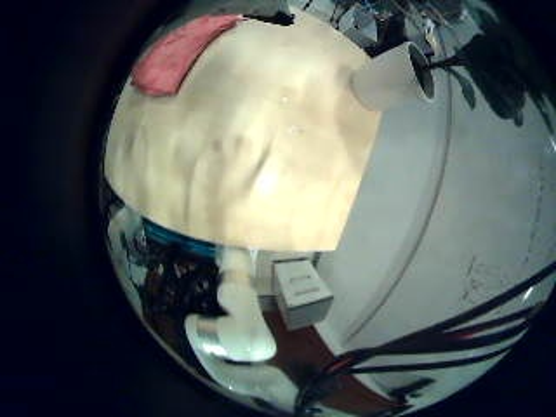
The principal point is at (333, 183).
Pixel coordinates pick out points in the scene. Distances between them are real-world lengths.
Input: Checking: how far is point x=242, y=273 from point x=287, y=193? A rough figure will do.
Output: Approx. 23 cm
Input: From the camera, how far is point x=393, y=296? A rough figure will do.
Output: Approx. 60 cm
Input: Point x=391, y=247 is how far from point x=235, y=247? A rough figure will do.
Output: Approx. 81 cm
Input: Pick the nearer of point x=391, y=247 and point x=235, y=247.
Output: Point x=235, y=247
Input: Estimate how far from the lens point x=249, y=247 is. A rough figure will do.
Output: Approx. 31 cm
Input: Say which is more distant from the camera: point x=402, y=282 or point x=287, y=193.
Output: Point x=402, y=282
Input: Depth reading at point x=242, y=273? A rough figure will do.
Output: Approx. 22 cm
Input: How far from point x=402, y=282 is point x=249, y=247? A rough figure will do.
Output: Approx. 82 cm
